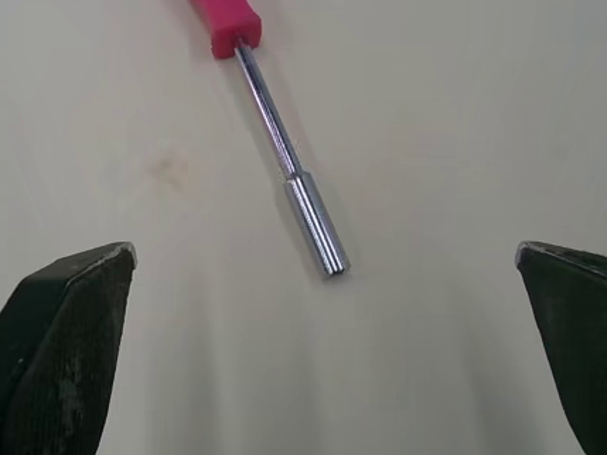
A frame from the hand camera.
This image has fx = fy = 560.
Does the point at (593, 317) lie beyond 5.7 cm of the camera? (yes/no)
yes
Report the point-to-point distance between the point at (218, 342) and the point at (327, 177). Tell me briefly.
Looks like 6.3 cm.
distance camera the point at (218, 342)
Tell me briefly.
Estimated at 16.2 cm.
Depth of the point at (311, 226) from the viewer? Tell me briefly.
Looks like 17.0 cm.
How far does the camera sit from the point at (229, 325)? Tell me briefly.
16.4 cm from the camera.
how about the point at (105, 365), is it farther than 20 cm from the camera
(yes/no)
no
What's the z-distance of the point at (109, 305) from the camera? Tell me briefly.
8.7 cm, roughly.
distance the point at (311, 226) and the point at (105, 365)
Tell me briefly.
Straight line: 9.4 cm.
